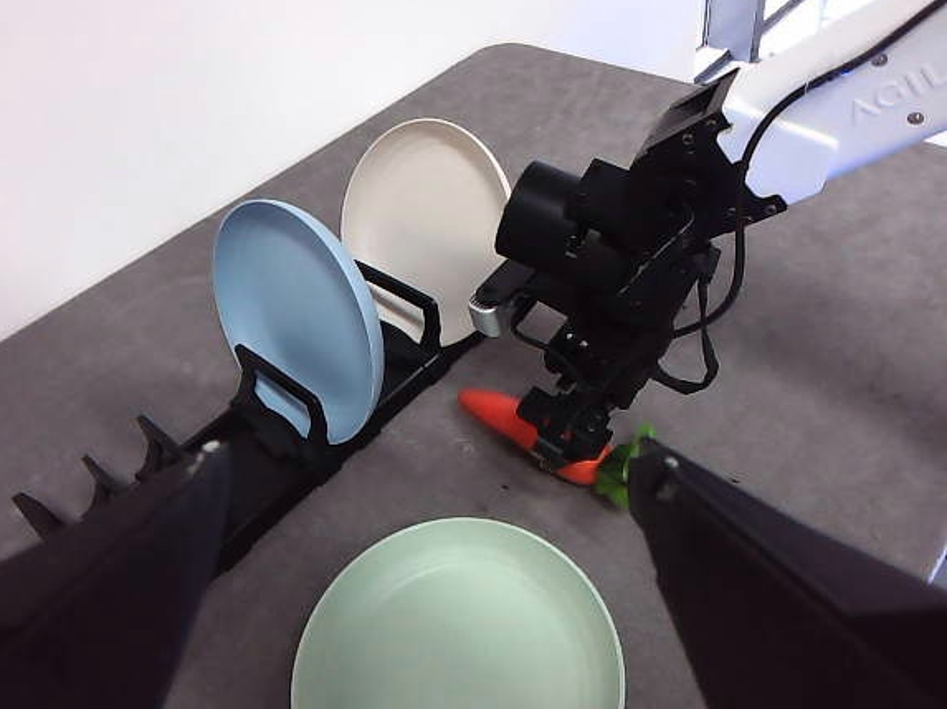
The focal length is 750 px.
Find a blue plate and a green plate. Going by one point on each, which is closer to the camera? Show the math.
Blue plate: pixel (295, 303), depth ≈ 61.1 cm
Green plate: pixel (460, 613), depth ≈ 49.9 cm
Comparison: 49.9 < 61.1
Answer: green plate
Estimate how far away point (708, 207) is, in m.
0.394
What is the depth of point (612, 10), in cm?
140.7
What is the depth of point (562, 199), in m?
0.417
